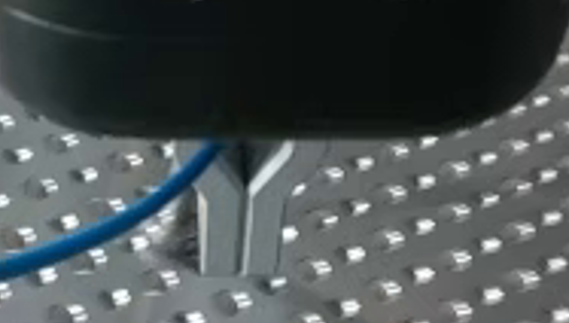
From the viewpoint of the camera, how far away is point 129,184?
26.5 centimetres

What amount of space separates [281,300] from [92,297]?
5.1cm

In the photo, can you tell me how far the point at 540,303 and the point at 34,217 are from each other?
0.476ft

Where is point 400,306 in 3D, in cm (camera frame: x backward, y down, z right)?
(-26.0, 4.0, 3.2)

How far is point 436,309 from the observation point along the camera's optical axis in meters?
0.263

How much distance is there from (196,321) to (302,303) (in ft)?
0.103

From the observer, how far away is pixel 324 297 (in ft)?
0.836

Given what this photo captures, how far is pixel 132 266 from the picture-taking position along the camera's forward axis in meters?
0.243

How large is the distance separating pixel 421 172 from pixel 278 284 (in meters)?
0.075

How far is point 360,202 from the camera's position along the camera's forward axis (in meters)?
0.283

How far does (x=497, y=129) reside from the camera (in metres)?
0.328

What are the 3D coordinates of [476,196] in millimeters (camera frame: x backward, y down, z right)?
(-301, 11, 60)

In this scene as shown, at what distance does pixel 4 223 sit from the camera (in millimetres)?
242

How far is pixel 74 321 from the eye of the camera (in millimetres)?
227

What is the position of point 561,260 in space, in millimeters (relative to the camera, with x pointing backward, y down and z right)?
(-291, 30, 82)

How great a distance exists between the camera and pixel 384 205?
287 mm

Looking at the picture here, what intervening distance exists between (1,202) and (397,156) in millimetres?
127

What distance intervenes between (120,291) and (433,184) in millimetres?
112
